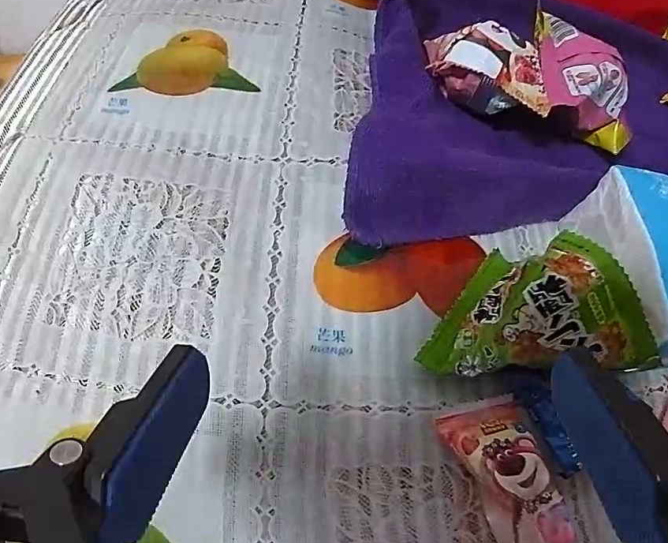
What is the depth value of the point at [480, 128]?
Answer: The depth is 24.8 cm.
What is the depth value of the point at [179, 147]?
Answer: The depth is 22.7 cm.
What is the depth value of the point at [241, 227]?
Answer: The depth is 20.9 cm.
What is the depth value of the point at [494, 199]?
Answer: The depth is 20.8 cm.
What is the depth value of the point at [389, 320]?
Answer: The depth is 19.8 cm.
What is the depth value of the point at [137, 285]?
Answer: The depth is 18.8 cm.
